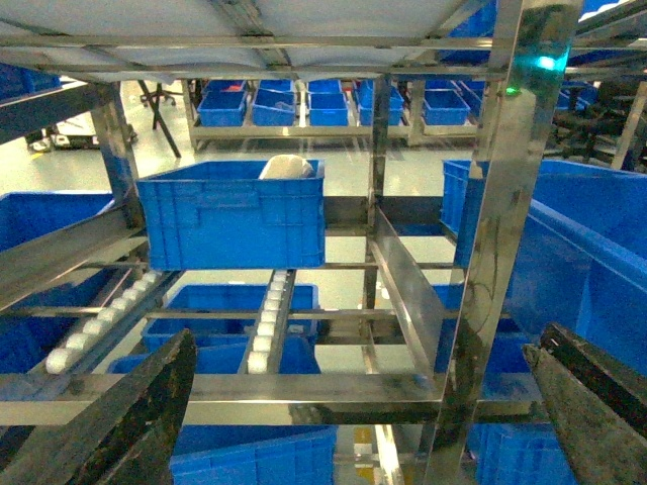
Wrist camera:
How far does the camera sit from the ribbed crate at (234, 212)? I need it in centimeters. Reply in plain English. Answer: From where the picture was taken, the ribbed crate at (234, 212) is about 69.0cm away.
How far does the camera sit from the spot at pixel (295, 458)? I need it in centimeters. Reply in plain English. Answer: From where the picture was taken, the spot at pixel (295, 458) is about 65.2cm away.
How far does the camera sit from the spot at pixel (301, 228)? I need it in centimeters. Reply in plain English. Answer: From where the picture was taken, the spot at pixel (301, 228) is about 70.7cm away.
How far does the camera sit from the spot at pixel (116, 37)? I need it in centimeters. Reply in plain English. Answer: From where the picture was taken, the spot at pixel (116, 37) is about 46.4cm away.
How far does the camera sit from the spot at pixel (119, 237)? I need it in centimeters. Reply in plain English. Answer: From where the picture was taken, the spot at pixel (119, 237) is about 101.2cm away.
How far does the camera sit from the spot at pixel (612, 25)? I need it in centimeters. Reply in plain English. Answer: From where the picture was taken, the spot at pixel (612, 25) is about 48.6cm away.
